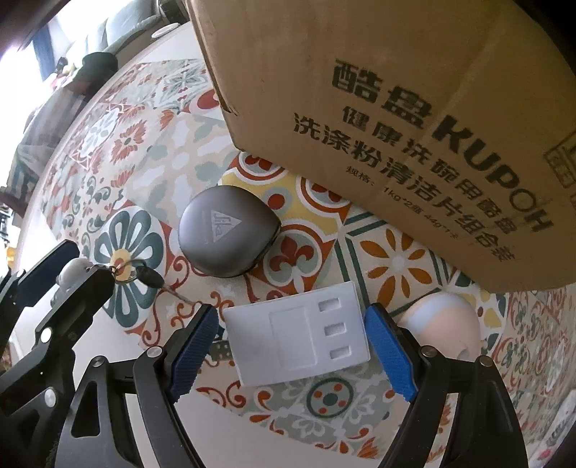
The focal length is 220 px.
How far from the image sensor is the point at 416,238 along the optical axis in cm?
13.0

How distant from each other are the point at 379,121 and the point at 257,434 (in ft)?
0.627

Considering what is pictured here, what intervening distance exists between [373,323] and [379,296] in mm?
35

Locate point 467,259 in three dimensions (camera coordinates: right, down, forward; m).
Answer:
(0.111, 0.007, 0.108)

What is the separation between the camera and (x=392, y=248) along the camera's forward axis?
13.7 centimetres

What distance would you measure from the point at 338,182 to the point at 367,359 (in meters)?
0.103

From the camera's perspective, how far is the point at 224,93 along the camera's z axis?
0.300 ft

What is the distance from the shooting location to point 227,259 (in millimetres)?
114

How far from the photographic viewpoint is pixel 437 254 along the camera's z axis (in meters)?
0.130

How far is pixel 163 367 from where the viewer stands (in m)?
0.065

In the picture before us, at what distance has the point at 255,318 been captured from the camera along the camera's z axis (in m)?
0.114

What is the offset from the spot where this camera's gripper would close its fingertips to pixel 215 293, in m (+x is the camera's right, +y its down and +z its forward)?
(-0.050, -0.007, 0.005)

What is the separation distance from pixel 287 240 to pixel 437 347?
11.2 centimetres

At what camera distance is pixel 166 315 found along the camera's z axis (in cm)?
13.2

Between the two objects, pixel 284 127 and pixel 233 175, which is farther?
pixel 233 175

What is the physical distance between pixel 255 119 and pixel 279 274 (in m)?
0.092

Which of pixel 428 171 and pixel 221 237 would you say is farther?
pixel 221 237

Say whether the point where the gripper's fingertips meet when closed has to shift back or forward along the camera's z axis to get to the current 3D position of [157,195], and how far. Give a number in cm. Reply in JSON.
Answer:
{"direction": "forward", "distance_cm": 2.2}

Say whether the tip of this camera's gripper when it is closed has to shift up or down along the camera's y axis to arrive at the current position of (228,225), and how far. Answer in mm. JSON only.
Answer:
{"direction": "up", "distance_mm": 49}

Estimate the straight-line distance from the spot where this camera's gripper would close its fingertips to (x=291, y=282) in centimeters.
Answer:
1.7

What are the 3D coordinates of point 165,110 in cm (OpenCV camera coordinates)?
(-13.2, -14.5, 17.3)

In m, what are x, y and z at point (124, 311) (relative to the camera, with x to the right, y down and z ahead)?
(-0.130, 0.050, 0.132)

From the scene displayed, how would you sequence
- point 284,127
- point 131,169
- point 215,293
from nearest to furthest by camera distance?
point 284,127, point 215,293, point 131,169

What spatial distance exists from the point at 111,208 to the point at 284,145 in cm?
16.6

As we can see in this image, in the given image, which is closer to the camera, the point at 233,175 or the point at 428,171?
the point at 428,171

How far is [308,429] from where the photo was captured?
114 mm

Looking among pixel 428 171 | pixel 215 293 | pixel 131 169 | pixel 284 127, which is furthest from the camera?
pixel 131 169
